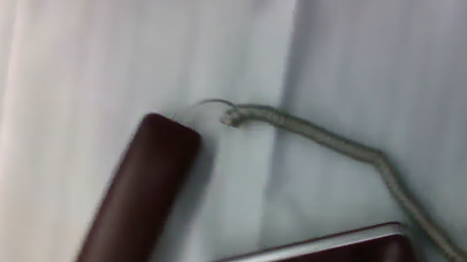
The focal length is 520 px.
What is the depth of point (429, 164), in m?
0.394
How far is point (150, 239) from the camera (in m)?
0.364
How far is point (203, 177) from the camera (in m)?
0.393
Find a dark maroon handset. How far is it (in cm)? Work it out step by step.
Location: (152, 171)
Endpoints: (91, 226), (150, 253)
Apparent size = √((150 − 91)² + (253 − 226)²) = 65 px
Physical size ≈ 4.4 cm
Distance = focal length × physical size ÷ apparent size = 520 × 4.4 ÷ 65 = 35.2 cm
